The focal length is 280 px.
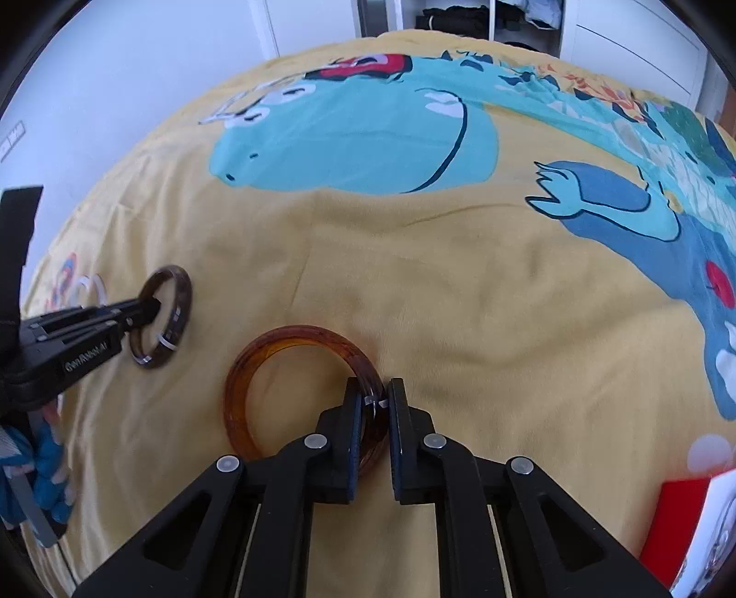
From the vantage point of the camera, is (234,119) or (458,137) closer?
(458,137)

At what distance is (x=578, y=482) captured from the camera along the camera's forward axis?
8.7cm

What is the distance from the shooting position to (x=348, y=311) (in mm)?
137

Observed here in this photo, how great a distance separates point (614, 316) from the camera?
0.12 metres

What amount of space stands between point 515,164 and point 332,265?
0.542 feet

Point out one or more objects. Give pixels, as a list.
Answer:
- dark bangle (182, 294)
- red box (676, 520)
- amber bangle (285, 333)
- white wall (115, 69)

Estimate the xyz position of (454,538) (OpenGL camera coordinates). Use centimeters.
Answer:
(1.6, -4.4, -4.1)

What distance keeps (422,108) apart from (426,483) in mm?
319

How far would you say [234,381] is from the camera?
12.1cm

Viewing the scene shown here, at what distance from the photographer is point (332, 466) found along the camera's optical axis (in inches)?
2.70

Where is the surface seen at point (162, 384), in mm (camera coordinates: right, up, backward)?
(-128, -42, -132)

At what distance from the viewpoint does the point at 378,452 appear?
10.8 centimetres

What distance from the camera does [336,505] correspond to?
0.334ft

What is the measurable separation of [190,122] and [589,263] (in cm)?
61.1

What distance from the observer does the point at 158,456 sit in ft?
0.37

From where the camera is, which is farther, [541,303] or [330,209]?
[330,209]

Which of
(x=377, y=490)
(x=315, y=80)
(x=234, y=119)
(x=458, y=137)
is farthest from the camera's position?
(x=315, y=80)

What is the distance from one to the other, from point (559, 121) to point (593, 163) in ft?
0.30
